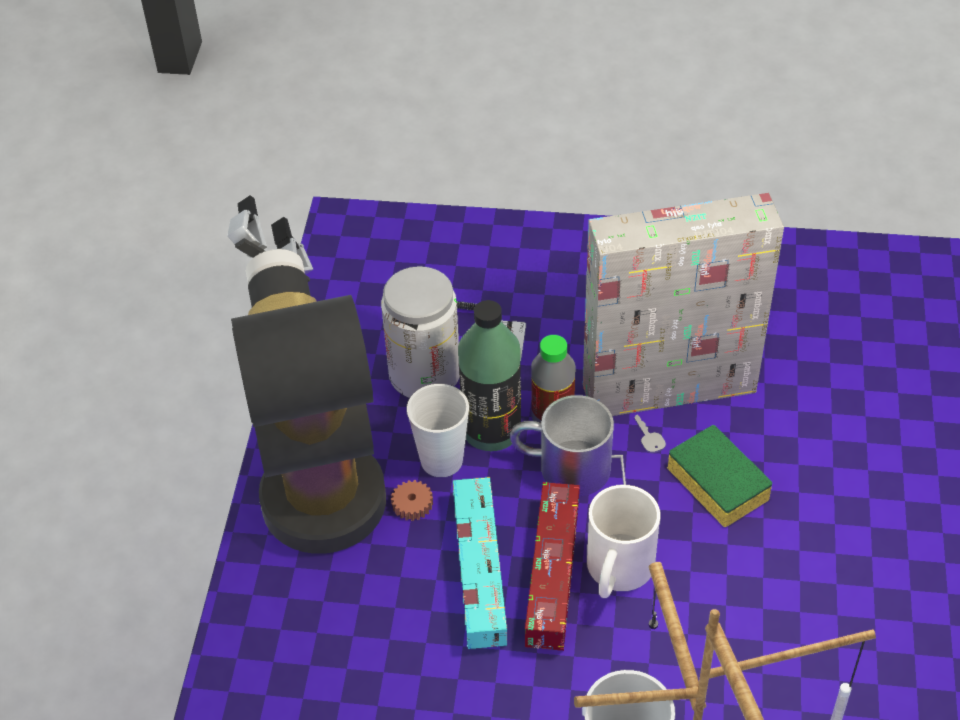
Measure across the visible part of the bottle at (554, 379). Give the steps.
Real size ≈ 4.9 cm
Edges: (531, 379), (574, 379)
Size in pixels = 574 − 531 = 43 px
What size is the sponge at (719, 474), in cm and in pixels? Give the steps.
Real size ≈ 10.9 cm
Edges: (686, 440), (753, 509)
Size in pixels = √((753 − 686)² + (509 − 440)²) = 96 px
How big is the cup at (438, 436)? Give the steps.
Real size ≈ 10.8 cm
Edges: (438, 384), (438, 476)
Size in pixels = 476 − 384 = 92 px
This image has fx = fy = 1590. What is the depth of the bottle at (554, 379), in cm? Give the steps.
Depth = focal length × real size / size in pixels = 1590 × 4.9 / 43 = 181.2 cm
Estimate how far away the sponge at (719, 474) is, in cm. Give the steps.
Depth = focal length × real size / size in pixels = 1590 × 10.9 / 96 = 180.5 cm
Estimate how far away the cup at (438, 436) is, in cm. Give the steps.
Depth = focal length × real size / size in pixels = 1590 × 10.8 / 92 = 186.7 cm
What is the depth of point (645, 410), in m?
1.888
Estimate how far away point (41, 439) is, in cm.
287.9
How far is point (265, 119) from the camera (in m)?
3.427
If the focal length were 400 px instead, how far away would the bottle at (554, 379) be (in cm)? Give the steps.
Depth = focal length × real size / size in pixels = 400 × 4.9 / 43 = 45.6 cm
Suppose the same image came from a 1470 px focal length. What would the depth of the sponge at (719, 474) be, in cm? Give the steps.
Depth = focal length × real size / size in pixels = 1470 × 10.9 / 96 = 166.9 cm
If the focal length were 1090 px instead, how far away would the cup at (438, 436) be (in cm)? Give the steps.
Depth = focal length × real size / size in pixels = 1090 × 10.8 / 92 = 128.0 cm
